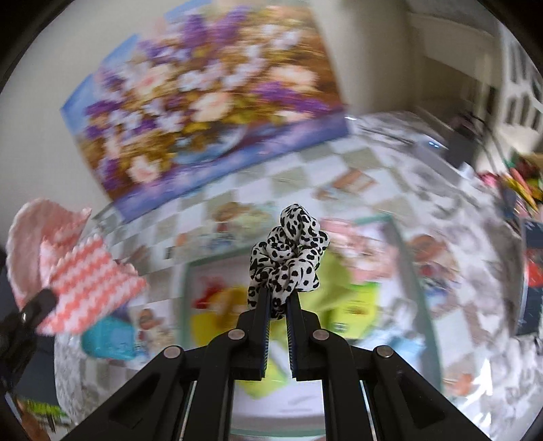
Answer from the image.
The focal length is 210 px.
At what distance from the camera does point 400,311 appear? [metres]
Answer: 0.198m
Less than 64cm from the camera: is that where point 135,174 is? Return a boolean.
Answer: True
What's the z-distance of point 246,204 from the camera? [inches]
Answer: 13.8in
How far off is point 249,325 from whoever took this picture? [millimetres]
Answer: 91mm
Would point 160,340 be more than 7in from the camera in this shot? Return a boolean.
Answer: True
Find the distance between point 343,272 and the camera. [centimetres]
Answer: 21.3cm
